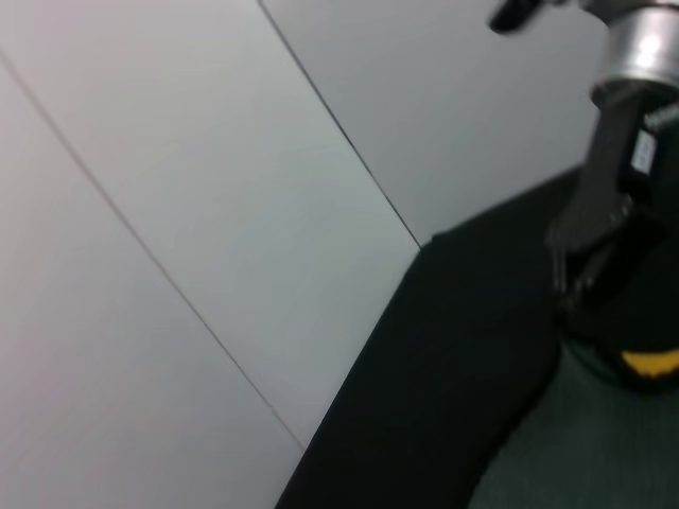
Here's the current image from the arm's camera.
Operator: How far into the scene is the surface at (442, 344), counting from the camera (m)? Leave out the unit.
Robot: 0.496
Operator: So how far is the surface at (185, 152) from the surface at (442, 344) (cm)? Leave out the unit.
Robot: 26.0
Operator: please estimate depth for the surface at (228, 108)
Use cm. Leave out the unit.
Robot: 59.7
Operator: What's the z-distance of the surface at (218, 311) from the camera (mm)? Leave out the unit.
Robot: 490
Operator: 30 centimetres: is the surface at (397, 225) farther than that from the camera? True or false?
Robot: True.
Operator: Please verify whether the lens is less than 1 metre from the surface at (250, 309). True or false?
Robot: True.
